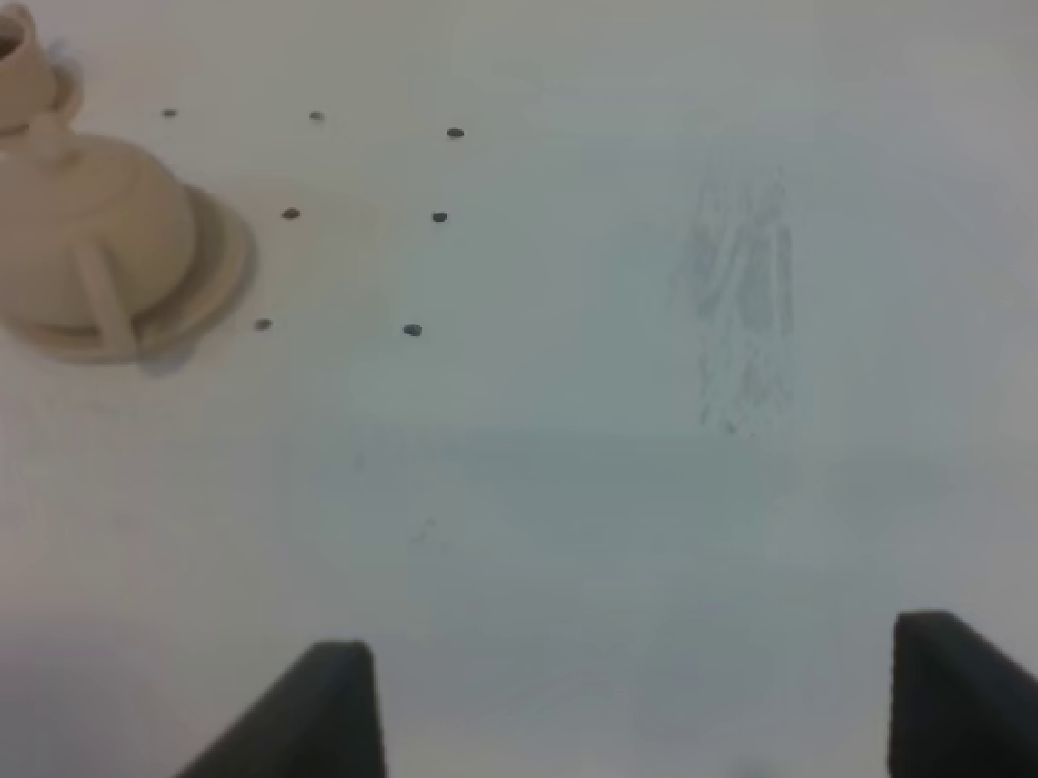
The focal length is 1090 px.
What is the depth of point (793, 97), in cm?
57.1
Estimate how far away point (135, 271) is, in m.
0.451
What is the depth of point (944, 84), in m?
0.571
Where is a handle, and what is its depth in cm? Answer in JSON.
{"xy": [115, 324], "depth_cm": 44.9}
